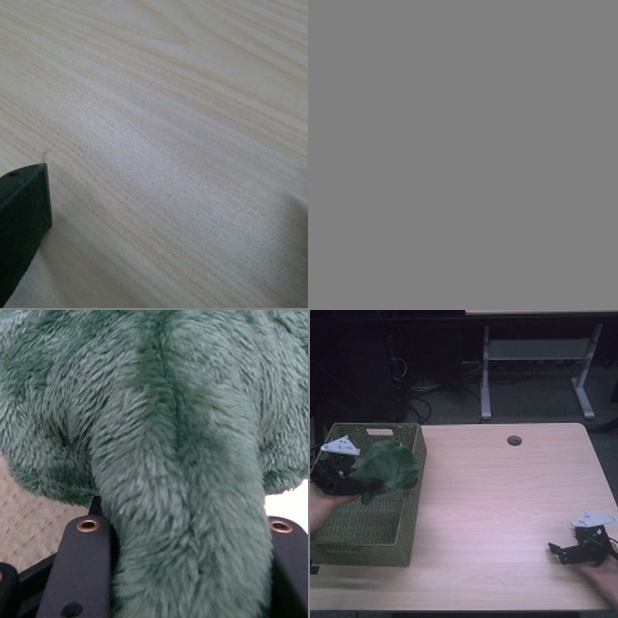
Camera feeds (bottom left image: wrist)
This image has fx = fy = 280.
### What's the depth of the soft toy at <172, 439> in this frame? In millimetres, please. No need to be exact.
Around 70 mm

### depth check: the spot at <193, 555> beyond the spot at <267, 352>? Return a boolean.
False

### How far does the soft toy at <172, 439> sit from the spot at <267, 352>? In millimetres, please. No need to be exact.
Around 40 mm

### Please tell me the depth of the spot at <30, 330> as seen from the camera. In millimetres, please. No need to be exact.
Around 81 mm

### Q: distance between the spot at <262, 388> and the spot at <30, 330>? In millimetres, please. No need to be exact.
Around 70 mm

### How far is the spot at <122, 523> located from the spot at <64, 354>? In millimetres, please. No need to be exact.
Around 51 mm

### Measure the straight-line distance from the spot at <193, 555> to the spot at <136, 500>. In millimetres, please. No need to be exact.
Around 18 mm

